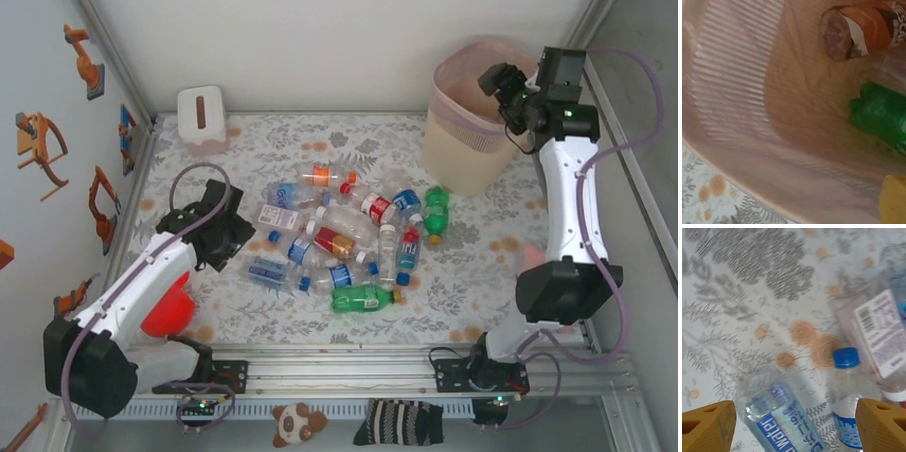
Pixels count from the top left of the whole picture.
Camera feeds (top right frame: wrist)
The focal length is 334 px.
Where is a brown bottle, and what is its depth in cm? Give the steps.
Location: (882, 26)
Edges: (884, 0), (891, 46)
Span in pixels = sqrt((891 - 884)^2 + (46 - 0)^2) = 47 px
True span ≈ 4.9 cm
Depth = focal length * true span / span in pixels = 334 * 4.9 / 47 = 34.8 cm
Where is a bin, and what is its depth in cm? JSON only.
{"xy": [730, 81], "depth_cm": 28.7}
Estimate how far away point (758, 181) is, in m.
0.185
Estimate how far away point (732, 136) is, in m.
0.245
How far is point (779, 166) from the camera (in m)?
0.214
